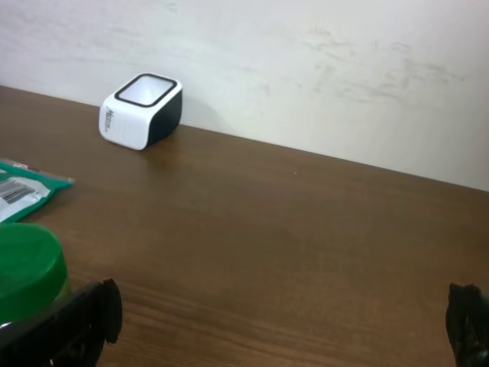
claw tip to the green lid distance ... 18.4 cm
